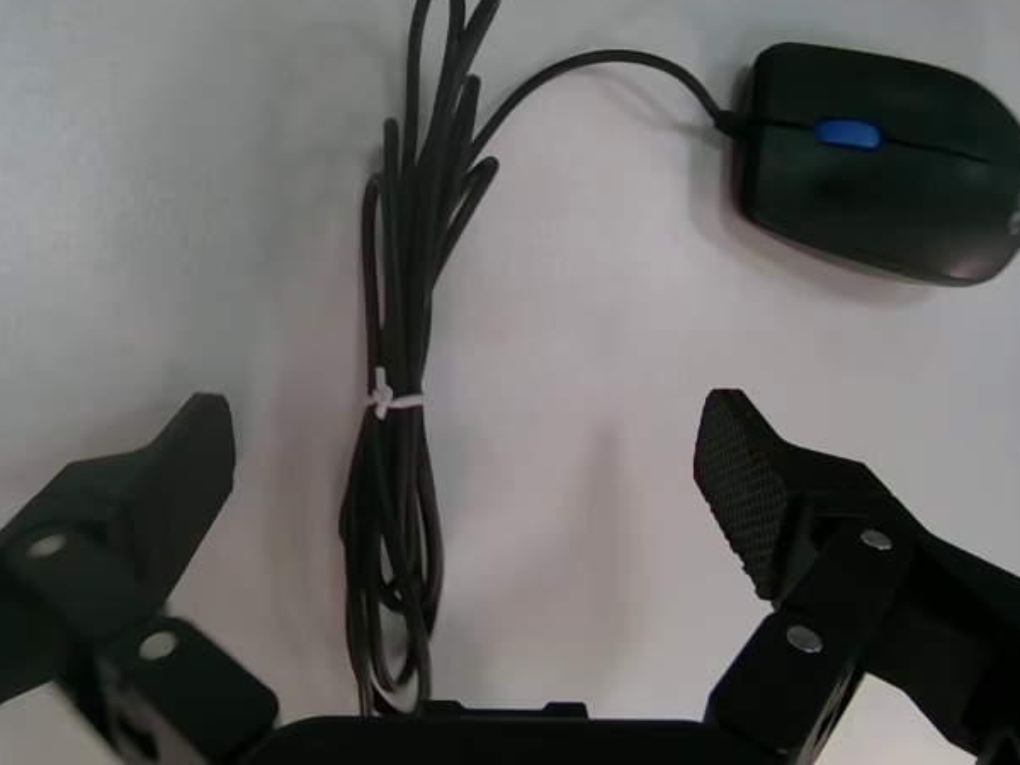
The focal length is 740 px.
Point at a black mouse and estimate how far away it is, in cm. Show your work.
Location: (888, 177)
Opposite edges: (860, 263), (910, 62)
Apparent size = sqrt((910 - 860)**2 + (263 - 62)**2) = 207 px
Actual size ~ 5.7 cm
Distance = focal length * actual size / apparent size = 740 * 5.7 / 207 = 20.4 cm
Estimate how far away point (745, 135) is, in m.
0.200
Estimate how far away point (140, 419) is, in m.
0.160
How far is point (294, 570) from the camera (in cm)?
17.0
